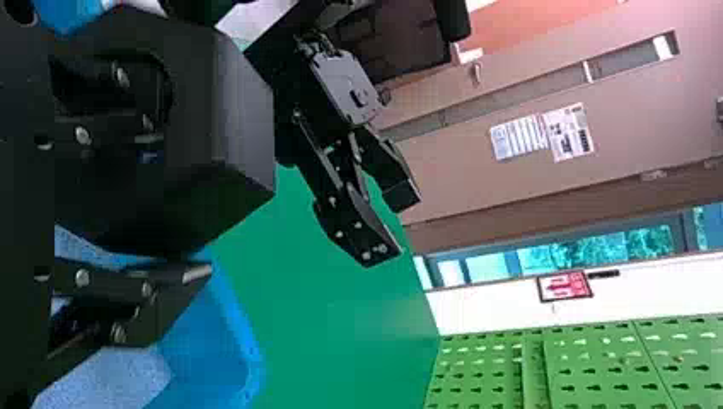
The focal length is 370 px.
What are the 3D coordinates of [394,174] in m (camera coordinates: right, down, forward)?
(0.026, -0.027, 0.302)

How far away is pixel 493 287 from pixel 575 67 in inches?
58.31

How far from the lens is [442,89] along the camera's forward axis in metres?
2.393

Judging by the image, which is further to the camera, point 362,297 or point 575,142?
point 575,142

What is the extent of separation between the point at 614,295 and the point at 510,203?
1280 mm

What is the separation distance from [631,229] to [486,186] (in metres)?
1.308

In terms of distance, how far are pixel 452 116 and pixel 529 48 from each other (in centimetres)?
58.7

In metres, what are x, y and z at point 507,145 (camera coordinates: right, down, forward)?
(0.913, -0.394, 2.329)

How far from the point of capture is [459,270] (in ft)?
10.188

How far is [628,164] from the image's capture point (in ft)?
6.875

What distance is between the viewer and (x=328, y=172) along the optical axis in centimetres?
20.7

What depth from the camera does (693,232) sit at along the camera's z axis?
2.635 metres

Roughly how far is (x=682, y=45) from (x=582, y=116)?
1.817 ft

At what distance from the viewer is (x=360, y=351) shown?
2.280ft

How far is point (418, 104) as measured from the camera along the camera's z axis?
97.29 inches

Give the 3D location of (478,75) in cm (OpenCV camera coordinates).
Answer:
(72.1, -82.9, 230.0)

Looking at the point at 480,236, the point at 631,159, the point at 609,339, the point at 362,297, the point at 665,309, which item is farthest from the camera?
the point at 480,236

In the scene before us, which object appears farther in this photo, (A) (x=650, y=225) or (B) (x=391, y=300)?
(A) (x=650, y=225)

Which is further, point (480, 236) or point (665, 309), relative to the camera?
point (480, 236)

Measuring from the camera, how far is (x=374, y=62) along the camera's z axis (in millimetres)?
1861

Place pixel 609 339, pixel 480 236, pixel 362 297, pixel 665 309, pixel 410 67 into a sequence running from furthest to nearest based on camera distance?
pixel 480 236
pixel 410 67
pixel 665 309
pixel 609 339
pixel 362 297

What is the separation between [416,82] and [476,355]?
189.5 cm

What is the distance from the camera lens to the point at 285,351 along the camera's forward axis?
1.696ft
